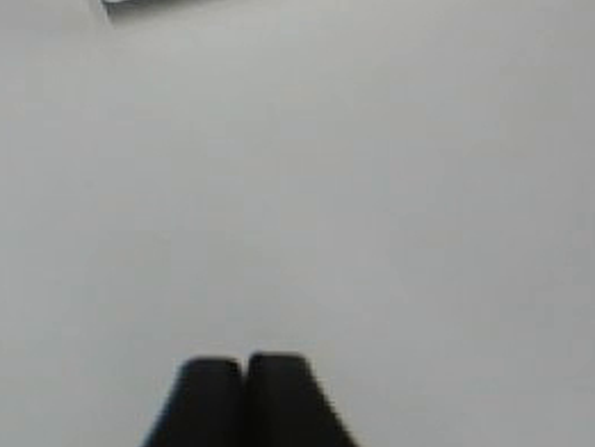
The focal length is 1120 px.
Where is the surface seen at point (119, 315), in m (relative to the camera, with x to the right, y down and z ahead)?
(-0.068, 0.035, 0.430)

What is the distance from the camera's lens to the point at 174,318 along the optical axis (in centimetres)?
42.8

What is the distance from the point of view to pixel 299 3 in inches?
21.14

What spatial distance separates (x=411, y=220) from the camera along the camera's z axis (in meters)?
0.452

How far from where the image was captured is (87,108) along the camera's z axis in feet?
1.640

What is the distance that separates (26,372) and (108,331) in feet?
0.109

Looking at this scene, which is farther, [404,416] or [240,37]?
[240,37]

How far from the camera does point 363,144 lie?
18.81 inches

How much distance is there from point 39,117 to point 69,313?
0.110m

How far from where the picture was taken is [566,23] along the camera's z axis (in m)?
0.519

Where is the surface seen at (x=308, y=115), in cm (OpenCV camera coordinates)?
(0.5, -4.7, 49.0)

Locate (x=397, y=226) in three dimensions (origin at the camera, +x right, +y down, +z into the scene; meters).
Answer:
(0.040, 0.001, 0.450)

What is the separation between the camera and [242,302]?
1.415ft

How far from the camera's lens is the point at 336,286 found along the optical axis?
43.5cm

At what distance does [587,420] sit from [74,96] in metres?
0.260

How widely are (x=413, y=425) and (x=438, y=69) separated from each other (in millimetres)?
176

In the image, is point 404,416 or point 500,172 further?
point 500,172

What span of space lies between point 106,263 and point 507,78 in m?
0.194

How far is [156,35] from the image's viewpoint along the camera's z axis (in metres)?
0.528

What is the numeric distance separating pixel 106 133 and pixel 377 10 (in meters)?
0.143
